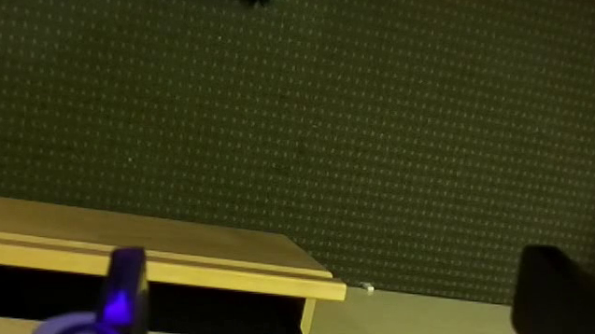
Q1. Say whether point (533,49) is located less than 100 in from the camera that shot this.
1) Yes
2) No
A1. 1) Yes

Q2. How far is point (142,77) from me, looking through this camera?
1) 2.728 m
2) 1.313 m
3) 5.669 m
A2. 2) 1.313 m

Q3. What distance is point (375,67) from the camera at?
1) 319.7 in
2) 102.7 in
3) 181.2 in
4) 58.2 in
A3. 4) 58.2 in

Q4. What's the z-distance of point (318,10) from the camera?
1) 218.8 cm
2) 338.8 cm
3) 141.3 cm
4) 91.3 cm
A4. 3) 141.3 cm

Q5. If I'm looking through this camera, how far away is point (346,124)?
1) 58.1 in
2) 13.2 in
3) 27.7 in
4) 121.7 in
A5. 1) 58.1 in

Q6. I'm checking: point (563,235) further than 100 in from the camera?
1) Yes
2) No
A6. 2) No

